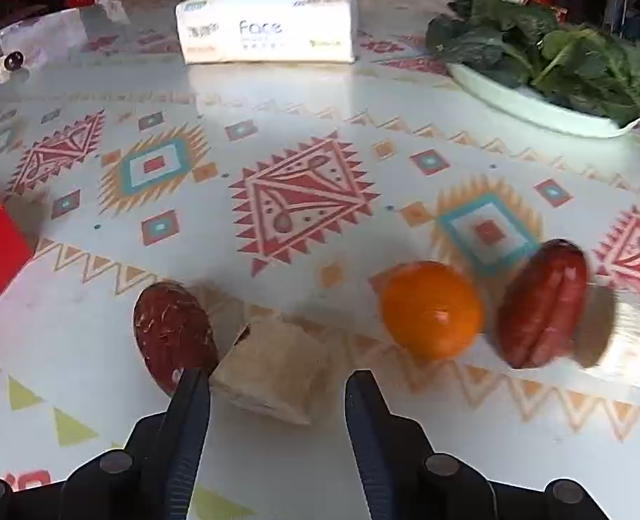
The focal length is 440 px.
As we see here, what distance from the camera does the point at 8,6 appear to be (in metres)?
2.368

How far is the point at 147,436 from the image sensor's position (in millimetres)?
83

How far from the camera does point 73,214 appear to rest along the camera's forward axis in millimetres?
210

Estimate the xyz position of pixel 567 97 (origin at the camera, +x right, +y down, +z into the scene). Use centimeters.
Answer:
(15.6, -10.1, 22.5)

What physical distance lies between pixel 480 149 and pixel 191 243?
0.554 feet

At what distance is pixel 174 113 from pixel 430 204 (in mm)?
185

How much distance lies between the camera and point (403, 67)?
31.3 centimetres

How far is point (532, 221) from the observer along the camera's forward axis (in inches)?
7.70

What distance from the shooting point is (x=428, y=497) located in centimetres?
7.3

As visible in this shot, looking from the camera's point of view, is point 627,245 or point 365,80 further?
point 365,80

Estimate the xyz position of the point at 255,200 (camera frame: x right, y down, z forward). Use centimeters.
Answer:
(-3.1, -2.9, 20.9)

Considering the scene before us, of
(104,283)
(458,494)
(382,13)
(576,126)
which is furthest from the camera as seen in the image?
(382,13)

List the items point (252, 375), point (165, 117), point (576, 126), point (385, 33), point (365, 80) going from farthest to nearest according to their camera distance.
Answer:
point (385, 33), point (365, 80), point (165, 117), point (576, 126), point (252, 375)

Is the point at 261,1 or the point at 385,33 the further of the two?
the point at 385,33

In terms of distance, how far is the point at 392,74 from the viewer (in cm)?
30.3

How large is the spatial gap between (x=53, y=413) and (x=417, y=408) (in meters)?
0.134

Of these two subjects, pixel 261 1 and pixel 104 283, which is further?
pixel 261 1

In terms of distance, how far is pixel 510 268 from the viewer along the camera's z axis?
0.579 ft

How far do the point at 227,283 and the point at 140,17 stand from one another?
1.643ft

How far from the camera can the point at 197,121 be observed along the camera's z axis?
0.265m

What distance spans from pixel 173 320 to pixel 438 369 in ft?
0.304

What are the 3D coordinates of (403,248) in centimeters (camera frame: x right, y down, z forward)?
(3.6, -0.5, 18.5)

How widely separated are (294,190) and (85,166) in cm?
13.9
